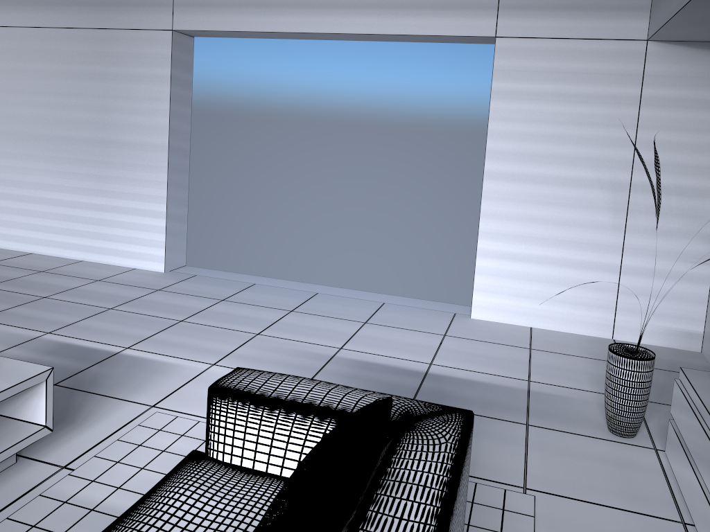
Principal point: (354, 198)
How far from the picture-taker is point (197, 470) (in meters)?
1.99

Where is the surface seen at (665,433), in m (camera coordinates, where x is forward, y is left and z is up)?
(3.15, -1.60, -1.21)

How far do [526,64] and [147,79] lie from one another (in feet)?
10.9

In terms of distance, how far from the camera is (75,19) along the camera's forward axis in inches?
226

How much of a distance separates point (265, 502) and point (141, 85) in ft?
14.9

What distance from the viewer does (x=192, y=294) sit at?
16.7 ft

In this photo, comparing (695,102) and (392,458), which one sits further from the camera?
(695,102)

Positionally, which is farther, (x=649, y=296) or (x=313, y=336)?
(x=649, y=296)

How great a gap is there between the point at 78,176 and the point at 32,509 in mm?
4195

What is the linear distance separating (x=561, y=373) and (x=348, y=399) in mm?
2305

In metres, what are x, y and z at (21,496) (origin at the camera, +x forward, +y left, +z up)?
(2.29, 1.25, -1.12)

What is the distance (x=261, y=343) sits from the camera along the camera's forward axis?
4.04 m

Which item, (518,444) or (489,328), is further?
(489,328)

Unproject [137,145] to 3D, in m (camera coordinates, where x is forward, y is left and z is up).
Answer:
(5.67, 2.02, 0.49)

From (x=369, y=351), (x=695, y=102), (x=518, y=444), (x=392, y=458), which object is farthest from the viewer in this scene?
(x=695, y=102)

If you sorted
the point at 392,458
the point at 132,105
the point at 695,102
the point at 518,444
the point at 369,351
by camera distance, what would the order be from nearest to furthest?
the point at 392,458 < the point at 518,444 < the point at 369,351 < the point at 695,102 < the point at 132,105

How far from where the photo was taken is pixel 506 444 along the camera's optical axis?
2925 millimetres

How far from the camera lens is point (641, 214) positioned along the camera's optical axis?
4492mm

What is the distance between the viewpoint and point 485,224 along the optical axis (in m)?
4.83

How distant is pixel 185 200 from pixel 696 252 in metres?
4.40

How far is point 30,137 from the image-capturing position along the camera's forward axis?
19.8 ft

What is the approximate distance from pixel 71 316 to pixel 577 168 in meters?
3.84

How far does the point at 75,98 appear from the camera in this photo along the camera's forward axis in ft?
19.1
